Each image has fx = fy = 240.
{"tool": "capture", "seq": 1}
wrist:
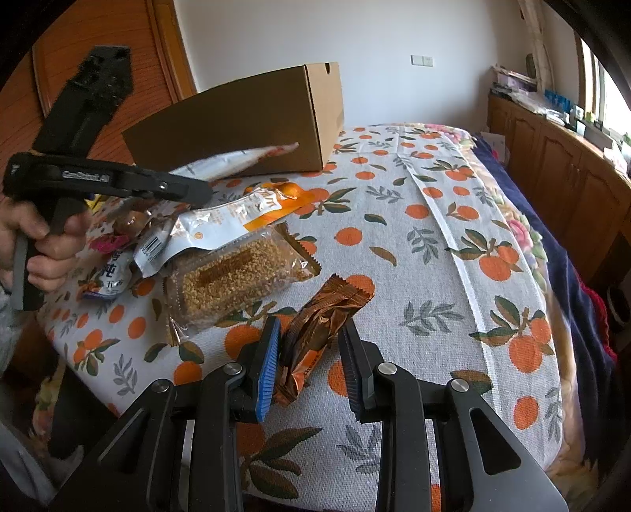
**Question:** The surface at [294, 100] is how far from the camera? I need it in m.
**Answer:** 0.199 meters.

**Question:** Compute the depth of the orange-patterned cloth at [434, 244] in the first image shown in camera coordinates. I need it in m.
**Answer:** 0.158 meters.

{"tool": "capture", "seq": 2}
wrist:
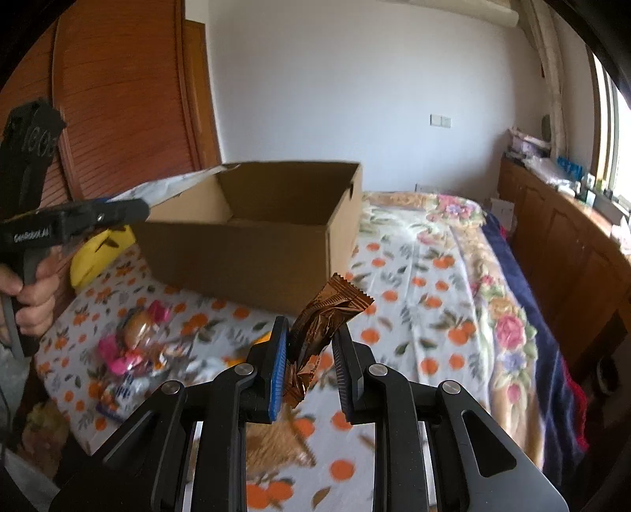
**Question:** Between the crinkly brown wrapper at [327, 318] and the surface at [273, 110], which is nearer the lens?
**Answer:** The crinkly brown wrapper at [327, 318].

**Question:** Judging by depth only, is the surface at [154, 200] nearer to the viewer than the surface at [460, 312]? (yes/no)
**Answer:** Yes.

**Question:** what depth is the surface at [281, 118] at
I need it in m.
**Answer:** 1.798 meters.

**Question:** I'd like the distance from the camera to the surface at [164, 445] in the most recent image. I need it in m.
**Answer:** 0.040 meters.

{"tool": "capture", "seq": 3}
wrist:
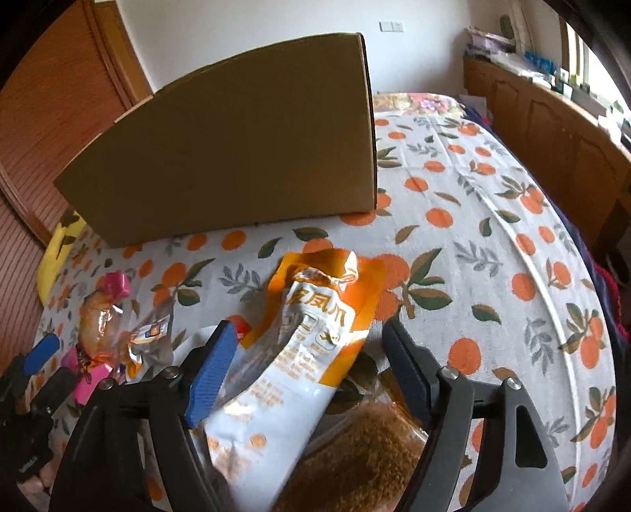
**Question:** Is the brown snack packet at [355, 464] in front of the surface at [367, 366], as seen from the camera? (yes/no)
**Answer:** Yes.

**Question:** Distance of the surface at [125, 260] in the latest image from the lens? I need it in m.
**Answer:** 0.208 meters.

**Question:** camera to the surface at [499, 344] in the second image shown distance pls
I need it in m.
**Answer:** 0.456 meters.

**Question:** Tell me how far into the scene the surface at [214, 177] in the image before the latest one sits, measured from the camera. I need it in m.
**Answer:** 0.453 meters.

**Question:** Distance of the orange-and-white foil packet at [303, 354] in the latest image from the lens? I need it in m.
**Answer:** 0.098 meters.

